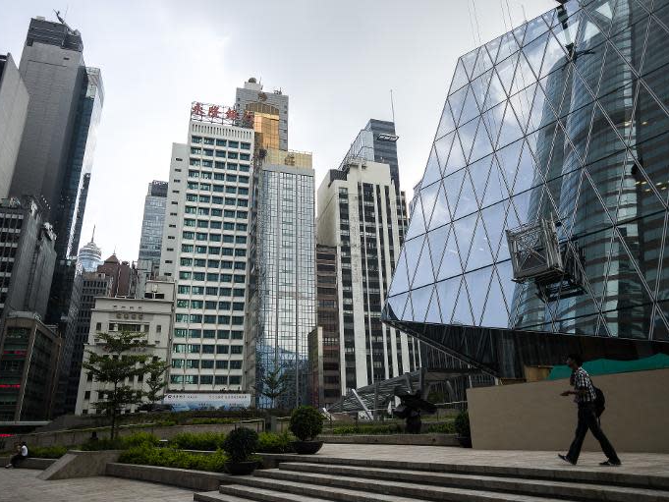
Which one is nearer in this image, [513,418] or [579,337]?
[513,418]

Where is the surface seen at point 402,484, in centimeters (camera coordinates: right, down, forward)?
(123, 423, 837)

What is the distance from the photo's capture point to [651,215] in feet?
54.8

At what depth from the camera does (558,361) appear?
23978 mm

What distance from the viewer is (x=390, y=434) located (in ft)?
57.2

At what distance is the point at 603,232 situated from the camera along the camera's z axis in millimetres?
18213

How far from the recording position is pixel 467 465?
8173 millimetres

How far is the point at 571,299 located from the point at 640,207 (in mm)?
4247

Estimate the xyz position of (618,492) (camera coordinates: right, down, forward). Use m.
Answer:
(3.49, 2.97, 5.69)

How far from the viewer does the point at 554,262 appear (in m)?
19.1

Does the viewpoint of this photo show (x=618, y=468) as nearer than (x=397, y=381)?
Yes

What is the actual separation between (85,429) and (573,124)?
4089cm

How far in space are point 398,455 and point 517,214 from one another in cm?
1509

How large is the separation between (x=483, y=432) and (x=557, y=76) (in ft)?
66.3

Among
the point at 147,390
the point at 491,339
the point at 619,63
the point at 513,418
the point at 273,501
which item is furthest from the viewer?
the point at 147,390

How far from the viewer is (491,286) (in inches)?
882

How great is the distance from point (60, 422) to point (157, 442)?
4502cm

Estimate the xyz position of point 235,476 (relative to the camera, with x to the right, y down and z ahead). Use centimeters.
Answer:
(-247, 563, 1151)

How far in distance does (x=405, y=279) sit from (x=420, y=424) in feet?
40.4

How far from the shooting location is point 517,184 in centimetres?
2377

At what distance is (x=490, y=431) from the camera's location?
12.4 meters

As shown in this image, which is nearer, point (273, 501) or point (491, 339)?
point (273, 501)

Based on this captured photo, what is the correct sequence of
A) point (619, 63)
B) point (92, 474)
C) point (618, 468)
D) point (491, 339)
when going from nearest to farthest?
point (618, 468), point (92, 474), point (619, 63), point (491, 339)
